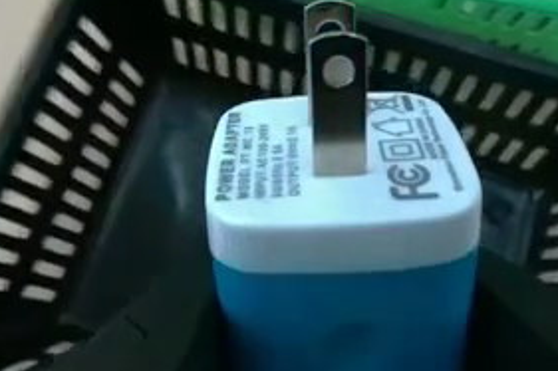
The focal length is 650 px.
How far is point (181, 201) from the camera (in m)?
0.197
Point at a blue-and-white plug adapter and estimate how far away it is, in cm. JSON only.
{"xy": [340, 177], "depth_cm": 7.4}
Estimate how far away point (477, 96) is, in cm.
16.3
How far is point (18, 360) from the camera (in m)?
0.157
